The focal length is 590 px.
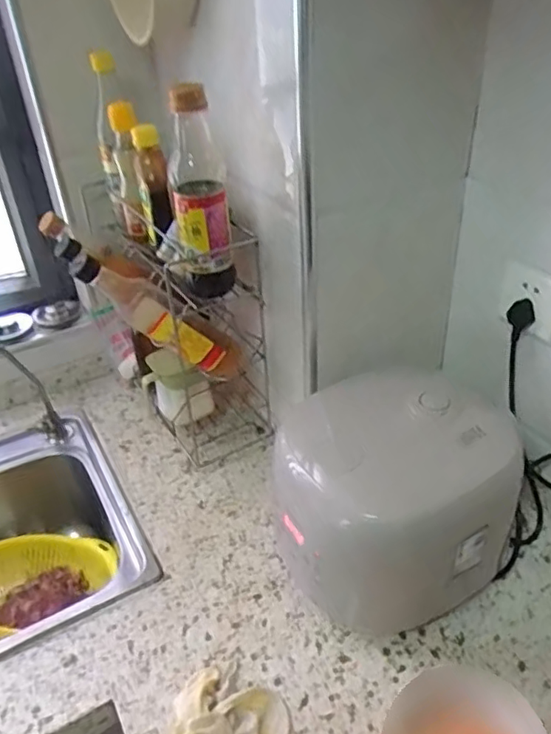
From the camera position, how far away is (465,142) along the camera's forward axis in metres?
0.718

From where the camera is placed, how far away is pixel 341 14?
58.1 centimetres

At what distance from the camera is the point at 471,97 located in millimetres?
695

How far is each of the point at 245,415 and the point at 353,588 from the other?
0.395m

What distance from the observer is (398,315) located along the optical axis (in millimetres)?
868

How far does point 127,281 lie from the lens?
29.05 inches

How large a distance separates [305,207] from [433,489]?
0.335 meters

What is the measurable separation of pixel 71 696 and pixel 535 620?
1.702 ft

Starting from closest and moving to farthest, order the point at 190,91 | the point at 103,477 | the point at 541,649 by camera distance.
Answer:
the point at 190,91 → the point at 541,649 → the point at 103,477

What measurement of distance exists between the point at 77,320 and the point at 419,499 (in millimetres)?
705

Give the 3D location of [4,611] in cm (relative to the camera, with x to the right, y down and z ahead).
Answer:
(-38.1, 34.4, 83.0)

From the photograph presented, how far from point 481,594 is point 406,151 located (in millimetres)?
524

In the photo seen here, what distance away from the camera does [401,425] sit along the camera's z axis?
2.173 feet

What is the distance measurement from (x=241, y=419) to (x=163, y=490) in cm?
17.2

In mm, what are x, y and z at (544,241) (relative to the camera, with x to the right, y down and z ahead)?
(306, -142, 670)

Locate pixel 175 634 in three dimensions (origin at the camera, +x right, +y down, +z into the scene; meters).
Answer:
(-0.116, 0.310, 0.682)

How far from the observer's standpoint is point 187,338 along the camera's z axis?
76.1cm

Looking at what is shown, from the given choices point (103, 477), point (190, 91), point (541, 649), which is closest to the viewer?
point (190, 91)

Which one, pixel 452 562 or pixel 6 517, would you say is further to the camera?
pixel 6 517

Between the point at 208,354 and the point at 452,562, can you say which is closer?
the point at 452,562

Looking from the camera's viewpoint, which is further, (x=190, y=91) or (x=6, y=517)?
(x=6, y=517)

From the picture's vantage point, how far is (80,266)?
662mm

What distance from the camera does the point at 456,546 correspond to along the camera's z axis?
0.603 meters
